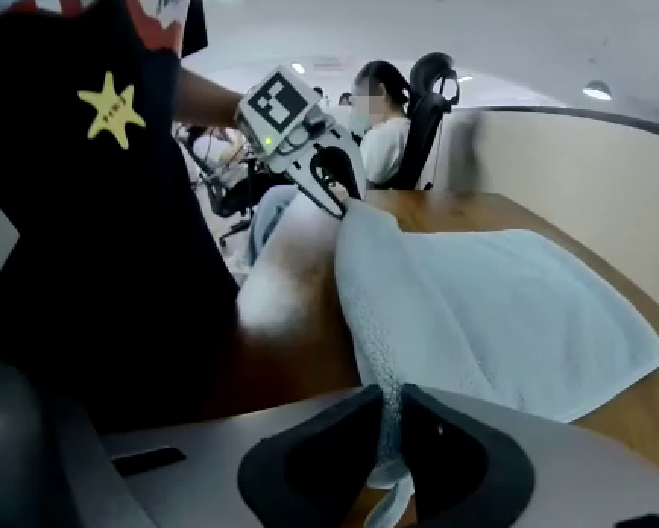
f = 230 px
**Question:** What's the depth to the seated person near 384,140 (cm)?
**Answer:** 69.5 cm.

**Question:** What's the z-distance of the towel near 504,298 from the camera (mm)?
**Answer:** 188 mm.

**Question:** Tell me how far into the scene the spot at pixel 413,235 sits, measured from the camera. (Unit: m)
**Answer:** 0.331 m.

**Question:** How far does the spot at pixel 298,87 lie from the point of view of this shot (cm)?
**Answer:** 23.2 cm.

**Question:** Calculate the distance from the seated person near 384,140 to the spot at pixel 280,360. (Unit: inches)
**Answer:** 29.1 in.

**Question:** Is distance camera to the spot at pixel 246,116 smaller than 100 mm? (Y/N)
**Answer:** N.

